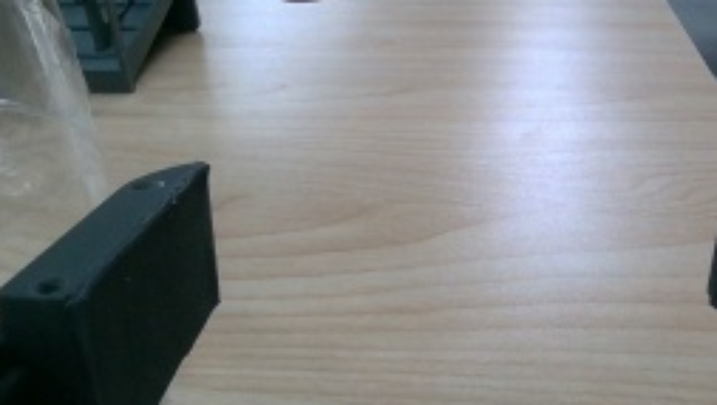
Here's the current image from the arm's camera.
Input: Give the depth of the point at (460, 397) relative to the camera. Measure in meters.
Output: Roughly 0.156 m
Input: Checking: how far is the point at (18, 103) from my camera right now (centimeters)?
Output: Roughly 11.4 cm
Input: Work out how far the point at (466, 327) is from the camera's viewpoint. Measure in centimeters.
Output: Roughly 17.4 cm
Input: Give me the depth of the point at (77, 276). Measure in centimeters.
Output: Roughly 6.8 cm
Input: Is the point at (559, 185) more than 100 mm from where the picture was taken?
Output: Yes
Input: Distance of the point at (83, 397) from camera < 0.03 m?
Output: No
